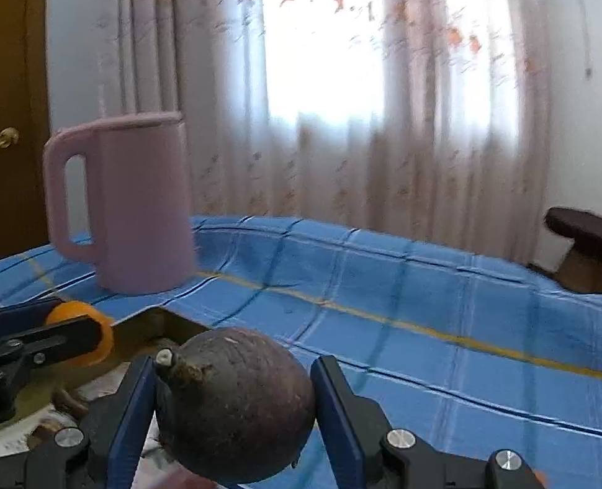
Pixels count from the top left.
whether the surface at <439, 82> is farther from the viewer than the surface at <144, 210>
Yes
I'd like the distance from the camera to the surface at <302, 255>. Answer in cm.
The camera is 46.4 centimetres from the surface at <302, 255>.
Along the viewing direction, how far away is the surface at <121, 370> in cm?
29.2 centimetres or so.
